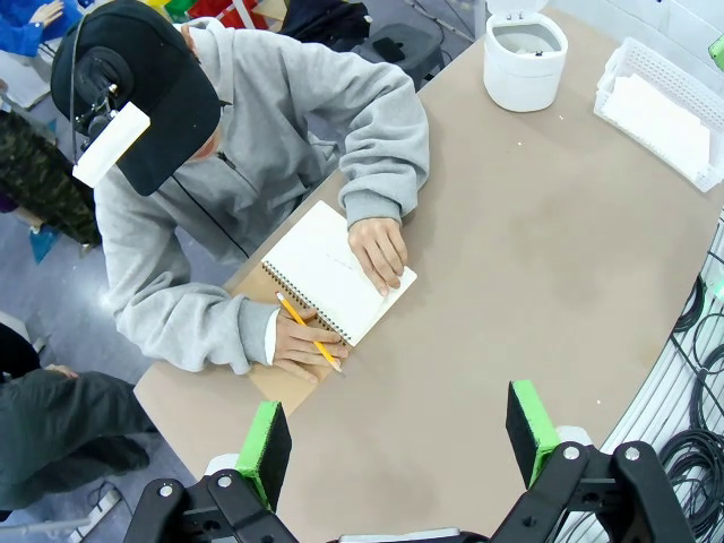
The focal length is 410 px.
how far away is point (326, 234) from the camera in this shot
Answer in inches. 25
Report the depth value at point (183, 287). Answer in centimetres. 58
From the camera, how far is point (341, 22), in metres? 1.43
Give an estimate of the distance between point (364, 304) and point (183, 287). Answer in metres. 0.28
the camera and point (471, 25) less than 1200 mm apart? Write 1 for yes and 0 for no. 0
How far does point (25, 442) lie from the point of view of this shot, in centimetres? 67
